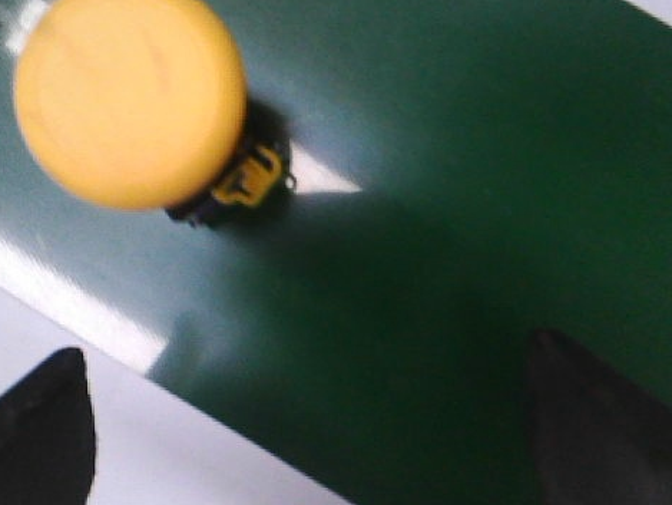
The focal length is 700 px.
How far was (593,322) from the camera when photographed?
191 millimetres

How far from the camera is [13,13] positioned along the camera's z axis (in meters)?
0.183

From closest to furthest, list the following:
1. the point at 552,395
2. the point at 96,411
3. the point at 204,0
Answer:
the point at 552,395 < the point at 204,0 < the point at 96,411

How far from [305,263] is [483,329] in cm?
5.0

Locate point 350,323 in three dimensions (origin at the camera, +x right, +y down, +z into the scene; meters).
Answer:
(0.004, 0.019, 0.190)

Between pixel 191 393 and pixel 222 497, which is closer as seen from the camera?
pixel 191 393

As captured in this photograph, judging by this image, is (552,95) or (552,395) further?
(552,95)

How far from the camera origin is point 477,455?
192 millimetres

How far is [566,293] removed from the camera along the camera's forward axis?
190 millimetres

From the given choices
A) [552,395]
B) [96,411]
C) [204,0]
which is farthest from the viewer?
[96,411]

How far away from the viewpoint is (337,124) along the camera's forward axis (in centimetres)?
18.7

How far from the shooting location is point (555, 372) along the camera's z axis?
105 millimetres

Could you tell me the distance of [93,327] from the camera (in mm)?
188

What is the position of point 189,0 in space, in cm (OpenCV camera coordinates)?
(-2.5, -4.3, 11.7)

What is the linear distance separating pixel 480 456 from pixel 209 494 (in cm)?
11.3

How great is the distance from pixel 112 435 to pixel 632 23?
21.6cm

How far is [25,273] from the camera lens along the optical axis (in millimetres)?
187

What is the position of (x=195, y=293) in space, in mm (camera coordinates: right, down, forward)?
(-38, 11, 188)

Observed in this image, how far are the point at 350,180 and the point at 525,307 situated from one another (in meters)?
0.057

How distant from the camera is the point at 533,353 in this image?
4.48 inches

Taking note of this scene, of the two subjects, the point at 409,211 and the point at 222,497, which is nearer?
the point at 409,211

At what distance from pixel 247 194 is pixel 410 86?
0.052 m

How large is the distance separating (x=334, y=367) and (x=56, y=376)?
0.099 meters
